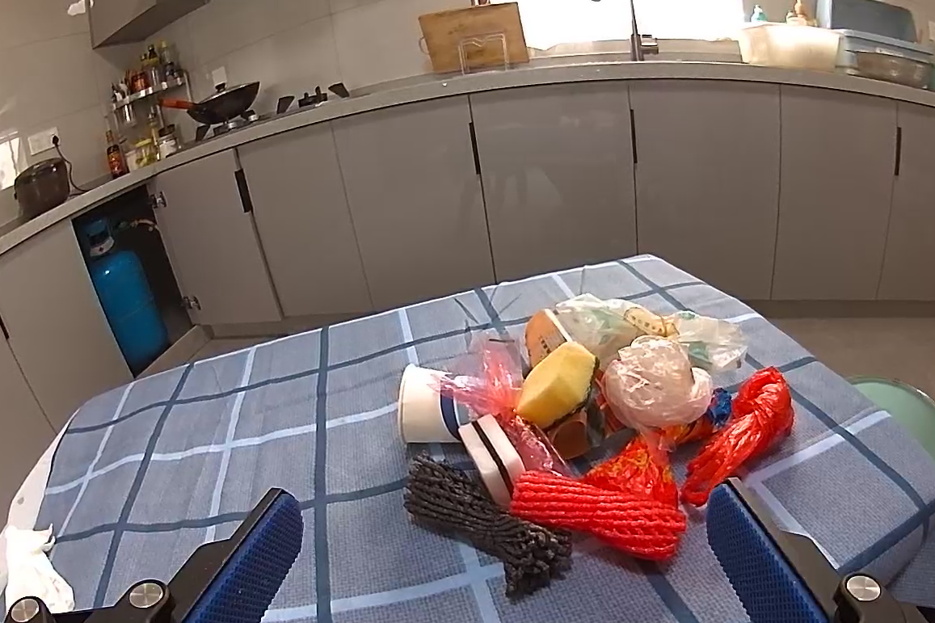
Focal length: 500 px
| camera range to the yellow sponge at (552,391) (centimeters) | 34.3 |
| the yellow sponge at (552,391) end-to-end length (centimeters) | 6.8 |
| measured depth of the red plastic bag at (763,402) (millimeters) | 334 |
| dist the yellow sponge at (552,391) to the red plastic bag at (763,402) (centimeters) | 16.0 |
